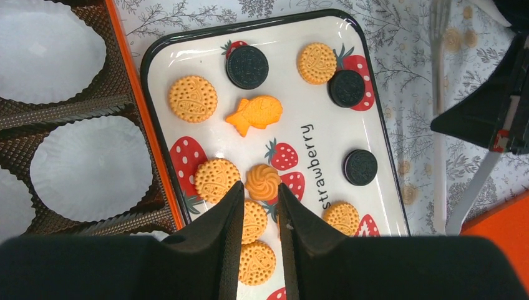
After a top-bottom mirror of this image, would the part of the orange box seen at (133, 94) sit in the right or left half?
Left.
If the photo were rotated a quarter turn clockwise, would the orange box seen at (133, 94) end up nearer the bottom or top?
Top.
